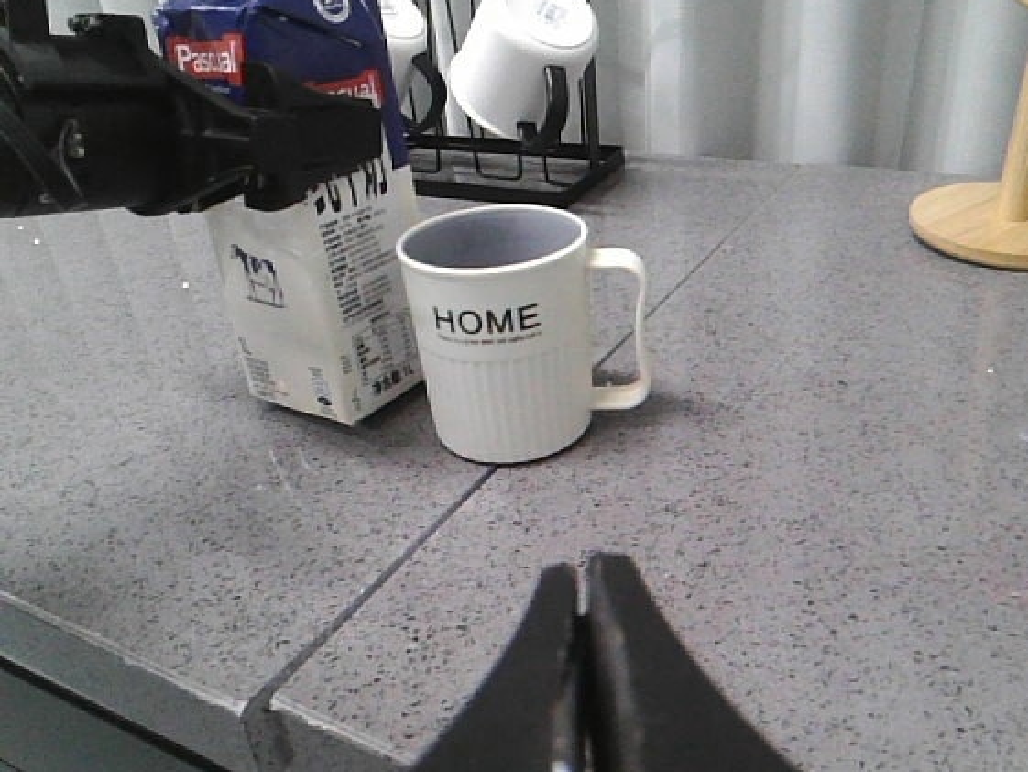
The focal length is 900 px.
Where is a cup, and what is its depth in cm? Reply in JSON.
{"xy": [499, 272], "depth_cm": 35.5}
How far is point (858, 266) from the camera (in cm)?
56.8
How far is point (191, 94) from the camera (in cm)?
32.1
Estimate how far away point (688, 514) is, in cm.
36.7
